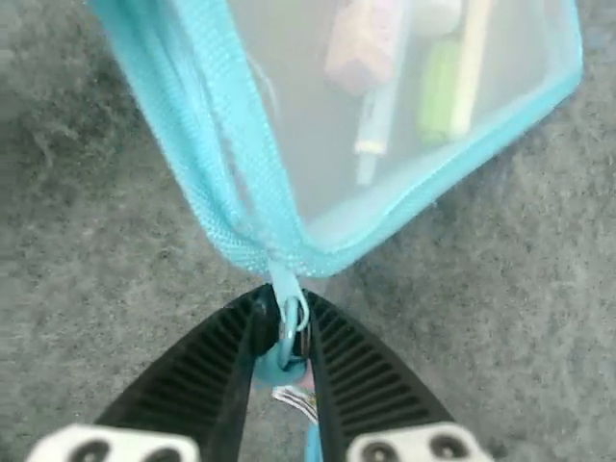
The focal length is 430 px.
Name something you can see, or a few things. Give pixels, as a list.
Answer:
- pink eraser (358, 43)
- zip band (207, 163)

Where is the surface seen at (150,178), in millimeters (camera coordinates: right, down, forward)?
(-71, -22, 184)

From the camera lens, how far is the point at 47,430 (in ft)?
0.590

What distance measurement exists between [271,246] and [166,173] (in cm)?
8.5

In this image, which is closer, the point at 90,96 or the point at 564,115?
the point at 90,96

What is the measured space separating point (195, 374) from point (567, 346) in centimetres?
21.7

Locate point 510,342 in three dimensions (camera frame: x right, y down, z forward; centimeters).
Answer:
(10.1, 5.8, 22.8)

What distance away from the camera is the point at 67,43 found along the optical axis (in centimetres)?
17.5

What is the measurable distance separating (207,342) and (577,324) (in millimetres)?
214

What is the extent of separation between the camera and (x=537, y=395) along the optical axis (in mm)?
232

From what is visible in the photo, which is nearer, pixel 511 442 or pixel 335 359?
pixel 335 359

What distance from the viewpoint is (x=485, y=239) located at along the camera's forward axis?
0.728ft

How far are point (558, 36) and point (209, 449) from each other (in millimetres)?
245

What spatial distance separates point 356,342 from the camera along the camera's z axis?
0.353 feet

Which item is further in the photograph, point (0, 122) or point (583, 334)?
point (583, 334)

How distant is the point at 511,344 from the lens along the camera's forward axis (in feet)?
0.747

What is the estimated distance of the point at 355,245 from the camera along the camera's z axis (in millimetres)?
142

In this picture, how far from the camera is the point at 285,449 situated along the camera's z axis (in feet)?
0.665
